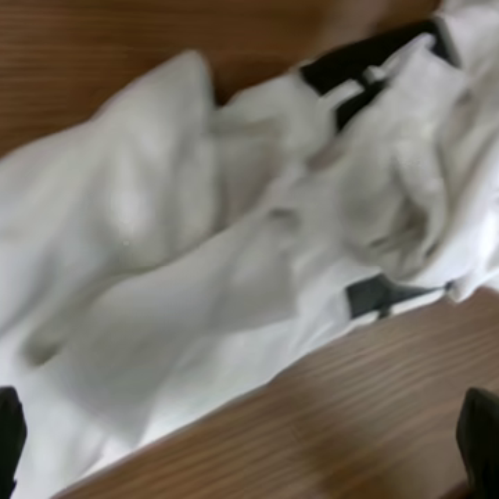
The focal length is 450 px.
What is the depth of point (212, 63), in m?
0.200
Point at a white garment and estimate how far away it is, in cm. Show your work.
Position in the image: (190, 279)
Edges: (125, 88), (252, 388)
Size in the image = √((252 − 125)² + (388 − 88)²) = 326 px
Real size ≈ 16.1 cm
Depth = focal length × real size / size in the image = 450 × 16.1 / 326 = 22.2 cm
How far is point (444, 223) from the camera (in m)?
0.224
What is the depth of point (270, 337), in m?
0.242
